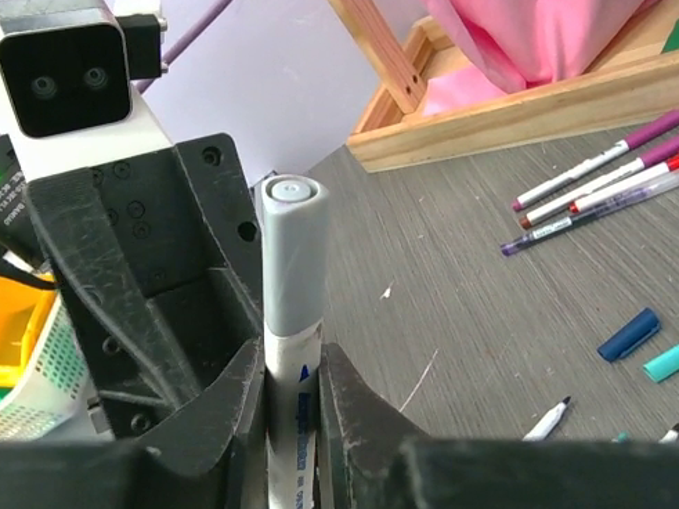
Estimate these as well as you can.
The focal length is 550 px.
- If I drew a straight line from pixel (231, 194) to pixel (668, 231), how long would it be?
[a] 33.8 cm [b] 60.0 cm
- a
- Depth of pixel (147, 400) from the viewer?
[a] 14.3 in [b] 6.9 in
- b
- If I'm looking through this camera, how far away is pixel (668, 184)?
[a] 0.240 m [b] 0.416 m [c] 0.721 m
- b
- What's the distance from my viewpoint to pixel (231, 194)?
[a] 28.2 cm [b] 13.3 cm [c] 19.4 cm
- c
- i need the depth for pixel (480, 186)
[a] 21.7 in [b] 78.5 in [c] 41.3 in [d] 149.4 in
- a
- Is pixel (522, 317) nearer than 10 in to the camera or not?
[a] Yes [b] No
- b
